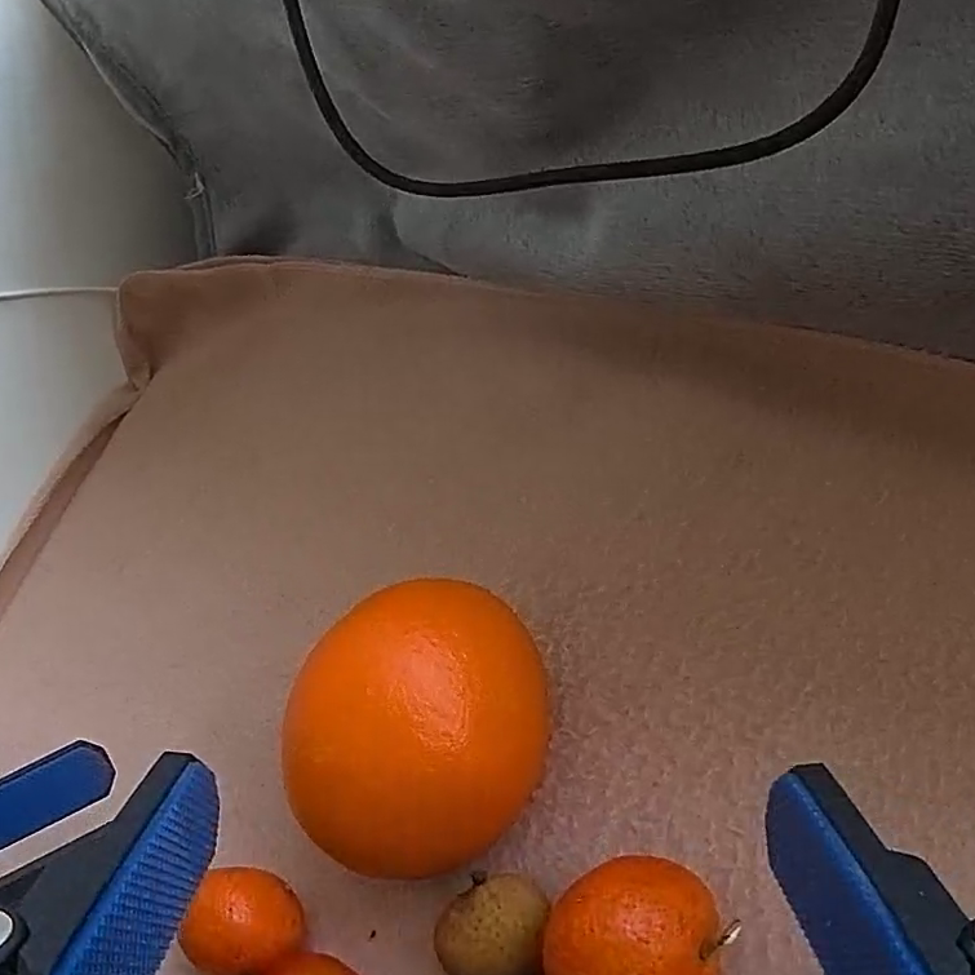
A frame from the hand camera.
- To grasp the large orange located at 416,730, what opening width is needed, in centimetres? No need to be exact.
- 6 centimetres.
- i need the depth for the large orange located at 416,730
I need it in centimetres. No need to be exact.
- 17 centimetres.
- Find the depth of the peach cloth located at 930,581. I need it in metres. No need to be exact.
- 0.18 metres.
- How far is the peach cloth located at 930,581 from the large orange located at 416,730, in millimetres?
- 130 millimetres.
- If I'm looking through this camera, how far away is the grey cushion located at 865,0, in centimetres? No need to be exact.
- 11 centimetres.
